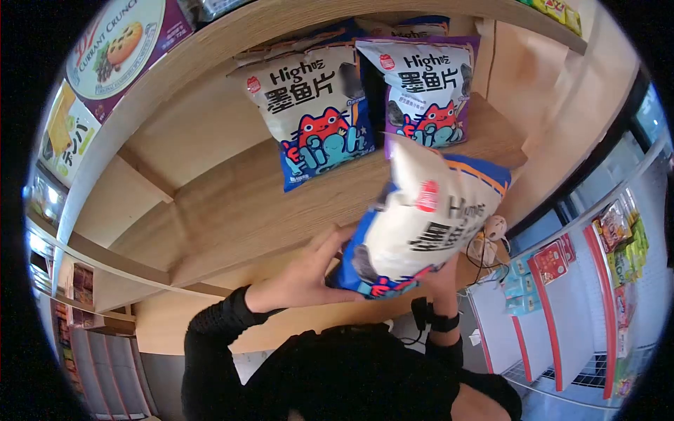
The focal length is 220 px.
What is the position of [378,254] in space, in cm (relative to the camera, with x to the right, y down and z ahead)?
(2.5, 3.3, 20.5)

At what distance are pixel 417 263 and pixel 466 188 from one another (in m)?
0.088

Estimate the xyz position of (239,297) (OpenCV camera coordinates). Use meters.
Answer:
(-0.156, 0.108, 0.254)

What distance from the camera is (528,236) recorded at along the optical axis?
109.6cm

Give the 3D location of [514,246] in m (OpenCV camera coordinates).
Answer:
(1.190, 0.194, 1.252)

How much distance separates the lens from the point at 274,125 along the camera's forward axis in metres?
0.278

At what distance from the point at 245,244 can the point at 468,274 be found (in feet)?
3.258

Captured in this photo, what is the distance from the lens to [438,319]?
341 millimetres

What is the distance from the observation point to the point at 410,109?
297 mm

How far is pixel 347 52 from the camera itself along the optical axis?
24.1 cm

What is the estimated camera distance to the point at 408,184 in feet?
0.500

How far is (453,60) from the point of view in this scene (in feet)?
0.784

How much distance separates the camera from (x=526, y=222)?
102.0 cm

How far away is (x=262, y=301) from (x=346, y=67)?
13.41 inches

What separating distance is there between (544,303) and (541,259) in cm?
18.5

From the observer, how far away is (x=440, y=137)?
13.45 inches

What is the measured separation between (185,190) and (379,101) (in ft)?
1.765

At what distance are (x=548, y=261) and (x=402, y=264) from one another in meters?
0.734
